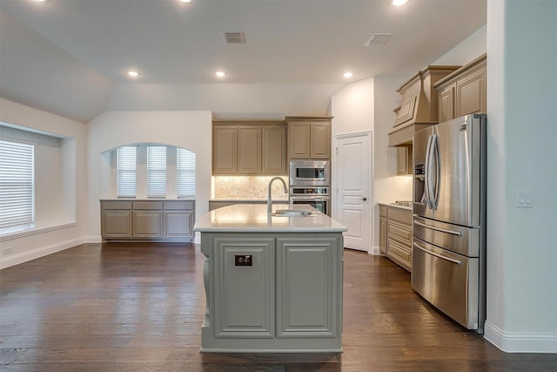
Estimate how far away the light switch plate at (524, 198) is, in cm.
204.9
